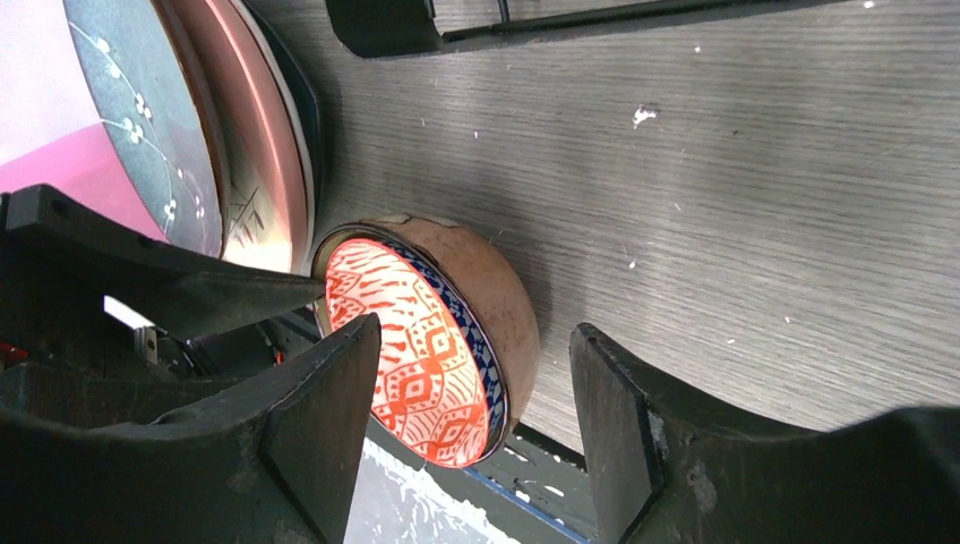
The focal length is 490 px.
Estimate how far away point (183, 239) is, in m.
0.359
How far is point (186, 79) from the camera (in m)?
0.227
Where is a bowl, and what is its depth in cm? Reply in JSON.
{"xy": [461, 305], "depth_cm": 18.8}
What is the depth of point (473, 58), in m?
0.218
